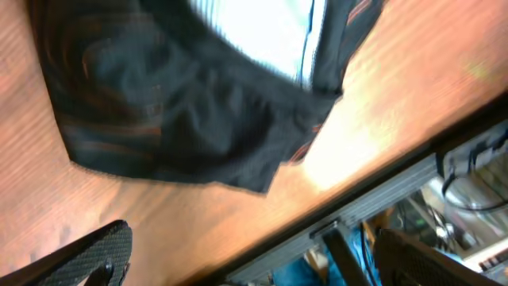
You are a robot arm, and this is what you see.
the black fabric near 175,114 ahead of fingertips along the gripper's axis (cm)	9
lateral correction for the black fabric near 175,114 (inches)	left 2
